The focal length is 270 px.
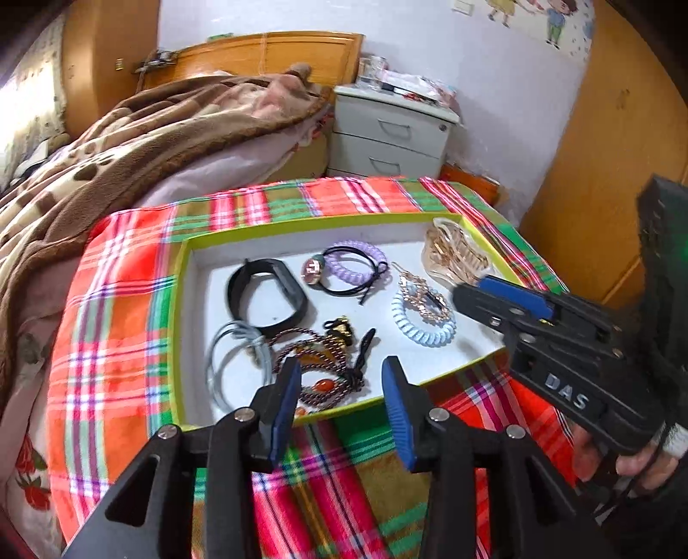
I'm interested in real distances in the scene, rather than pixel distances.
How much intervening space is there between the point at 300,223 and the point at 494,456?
0.678ft

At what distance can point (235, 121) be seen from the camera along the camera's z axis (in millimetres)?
473

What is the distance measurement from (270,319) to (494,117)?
135.1 centimetres

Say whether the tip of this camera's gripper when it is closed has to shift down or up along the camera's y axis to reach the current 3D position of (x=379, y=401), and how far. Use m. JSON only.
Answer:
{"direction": "down", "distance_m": 0.022}

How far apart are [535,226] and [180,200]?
1446mm

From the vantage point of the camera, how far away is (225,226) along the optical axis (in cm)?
24.3

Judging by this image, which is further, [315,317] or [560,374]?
[315,317]

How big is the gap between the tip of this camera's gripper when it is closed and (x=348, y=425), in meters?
0.046

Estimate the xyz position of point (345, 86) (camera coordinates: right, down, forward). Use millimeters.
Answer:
(17, -680, 664)

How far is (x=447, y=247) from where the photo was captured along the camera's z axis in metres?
0.220

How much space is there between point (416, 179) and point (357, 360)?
0.319 m

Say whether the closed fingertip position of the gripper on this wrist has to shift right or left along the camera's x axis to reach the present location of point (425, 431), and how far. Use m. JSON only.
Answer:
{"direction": "right", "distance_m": 0.027}

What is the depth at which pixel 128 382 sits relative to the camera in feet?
0.436

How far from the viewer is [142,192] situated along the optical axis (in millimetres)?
322

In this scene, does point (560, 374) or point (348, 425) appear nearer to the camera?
point (560, 374)

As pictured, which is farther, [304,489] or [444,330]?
[444,330]

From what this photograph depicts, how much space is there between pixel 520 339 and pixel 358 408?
8.9cm

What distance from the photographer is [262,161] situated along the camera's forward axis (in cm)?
52.2

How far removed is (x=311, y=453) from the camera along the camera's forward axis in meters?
0.132

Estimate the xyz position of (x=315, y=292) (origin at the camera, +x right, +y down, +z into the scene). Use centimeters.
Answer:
(-1.9, -0.3, 20.5)

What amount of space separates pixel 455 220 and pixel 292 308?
199 mm

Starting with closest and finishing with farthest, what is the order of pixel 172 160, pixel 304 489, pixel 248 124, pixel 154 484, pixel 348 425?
pixel 154 484 → pixel 304 489 → pixel 348 425 → pixel 172 160 → pixel 248 124

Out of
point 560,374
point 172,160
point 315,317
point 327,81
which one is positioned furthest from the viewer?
point 327,81

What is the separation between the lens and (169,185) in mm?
352

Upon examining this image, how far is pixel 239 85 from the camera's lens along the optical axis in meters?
0.710

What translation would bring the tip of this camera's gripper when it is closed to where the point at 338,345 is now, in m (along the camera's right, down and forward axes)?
(-0.001, -0.004, 0.035)

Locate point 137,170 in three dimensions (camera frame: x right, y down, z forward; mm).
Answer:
(-351, -218, 320)
